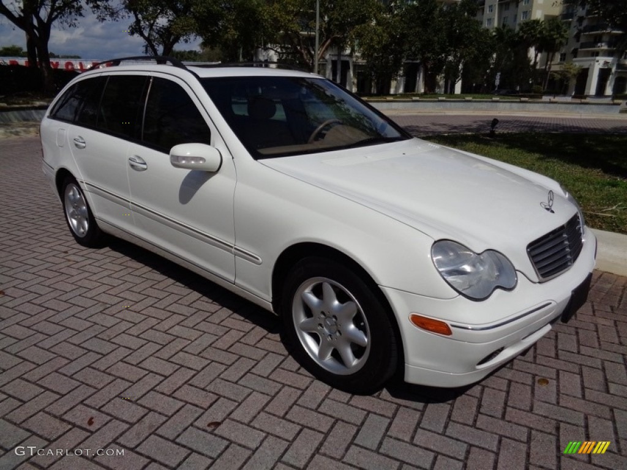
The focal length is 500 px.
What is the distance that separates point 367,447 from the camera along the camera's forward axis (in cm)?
243

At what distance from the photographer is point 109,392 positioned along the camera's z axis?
282 cm

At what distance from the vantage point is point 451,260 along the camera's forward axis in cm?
234

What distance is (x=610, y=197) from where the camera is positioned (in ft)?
20.4

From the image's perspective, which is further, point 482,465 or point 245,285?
point 245,285

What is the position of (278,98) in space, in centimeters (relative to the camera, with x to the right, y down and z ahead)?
(-26, -101, 369)

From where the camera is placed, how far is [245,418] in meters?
2.63

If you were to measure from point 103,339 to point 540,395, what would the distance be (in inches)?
110

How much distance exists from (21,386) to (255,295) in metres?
1.44

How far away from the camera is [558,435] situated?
2.53 metres

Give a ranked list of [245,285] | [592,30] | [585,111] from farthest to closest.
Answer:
[592,30]
[585,111]
[245,285]

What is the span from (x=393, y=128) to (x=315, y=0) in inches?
1173

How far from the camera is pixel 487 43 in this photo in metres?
47.5

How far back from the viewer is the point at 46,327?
3541 mm

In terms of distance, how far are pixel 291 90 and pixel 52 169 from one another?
2.78 meters

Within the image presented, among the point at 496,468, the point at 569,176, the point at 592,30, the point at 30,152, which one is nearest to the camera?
the point at 496,468

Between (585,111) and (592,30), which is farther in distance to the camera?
(592,30)

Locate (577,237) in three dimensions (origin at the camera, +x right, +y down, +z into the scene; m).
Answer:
(1.64, 0.01, 3.08)

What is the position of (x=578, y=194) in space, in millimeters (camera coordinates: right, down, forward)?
(3414, -525, 6391)

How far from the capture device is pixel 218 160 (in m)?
3.11

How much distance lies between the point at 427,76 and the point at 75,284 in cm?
5251

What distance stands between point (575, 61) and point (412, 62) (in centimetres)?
3853

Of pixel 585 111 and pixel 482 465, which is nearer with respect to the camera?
pixel 482 465
